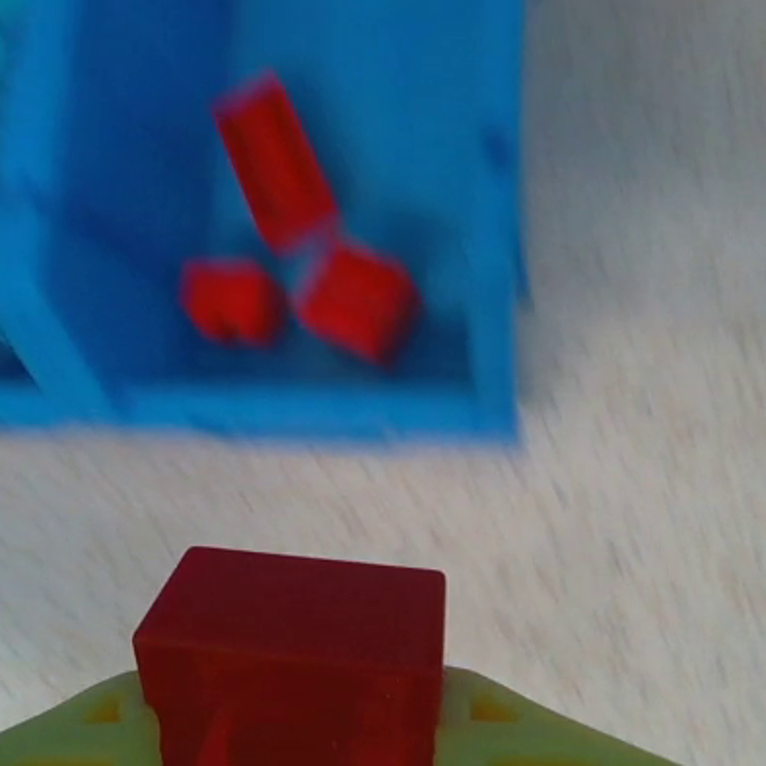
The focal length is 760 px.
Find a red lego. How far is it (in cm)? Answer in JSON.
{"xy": [292, 669], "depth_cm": 7.4}
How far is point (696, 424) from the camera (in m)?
0.27
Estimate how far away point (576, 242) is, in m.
0.29
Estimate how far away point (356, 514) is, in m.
0.30
